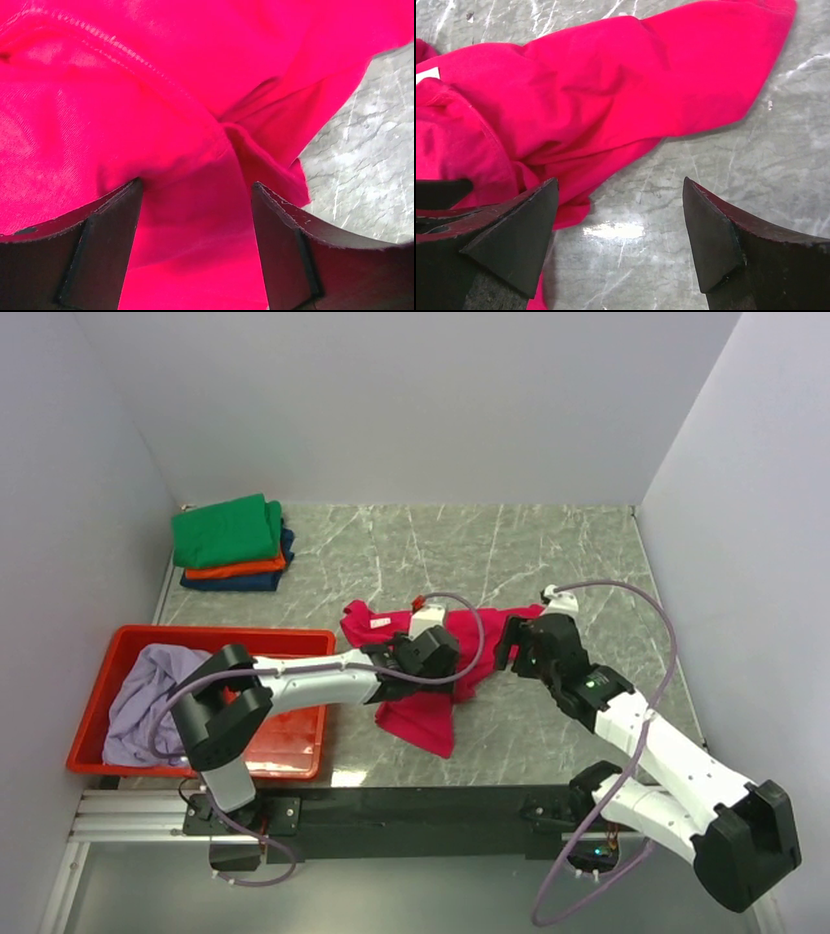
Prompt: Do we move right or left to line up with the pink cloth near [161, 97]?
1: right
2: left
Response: 2: left

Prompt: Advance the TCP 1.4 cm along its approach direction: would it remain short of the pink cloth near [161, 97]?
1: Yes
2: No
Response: 1: Yes

